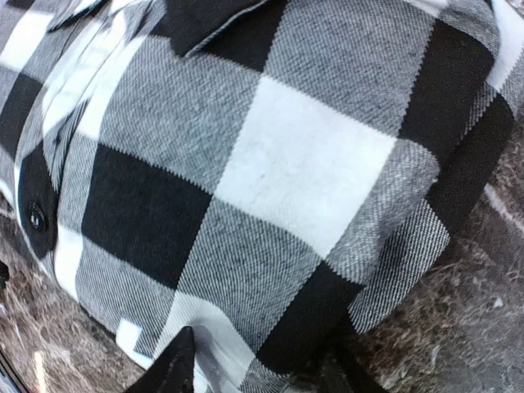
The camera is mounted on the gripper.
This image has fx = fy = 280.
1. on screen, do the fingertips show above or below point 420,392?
above
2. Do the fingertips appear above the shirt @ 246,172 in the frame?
no
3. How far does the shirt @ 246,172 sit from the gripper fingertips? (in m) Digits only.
0.063
